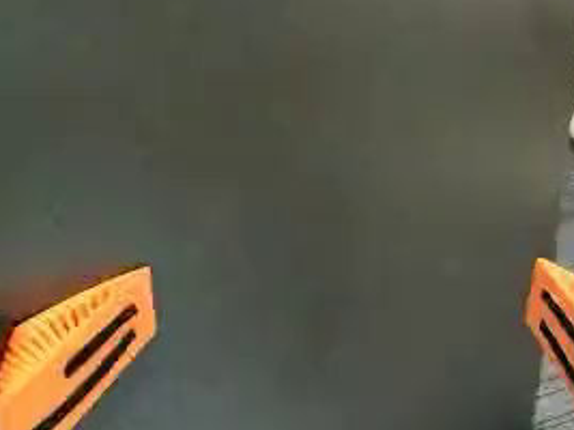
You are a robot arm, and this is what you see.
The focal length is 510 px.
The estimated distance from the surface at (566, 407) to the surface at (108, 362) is 106 cm.
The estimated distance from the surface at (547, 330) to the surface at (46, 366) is 15 cm.
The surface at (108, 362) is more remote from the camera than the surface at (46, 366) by 3 cm.
